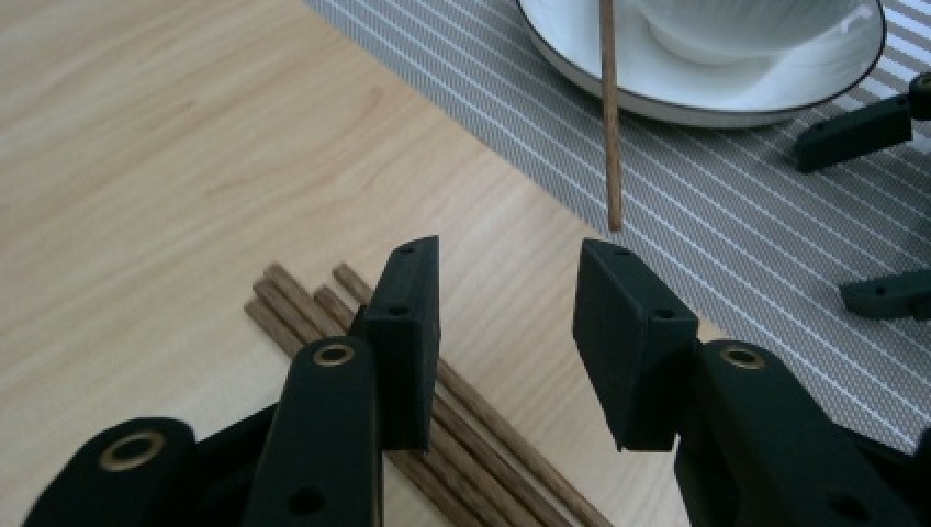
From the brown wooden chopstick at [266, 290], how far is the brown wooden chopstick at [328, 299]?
I get 25 millimeters.

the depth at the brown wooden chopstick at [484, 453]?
Approximately 160 millimeters.

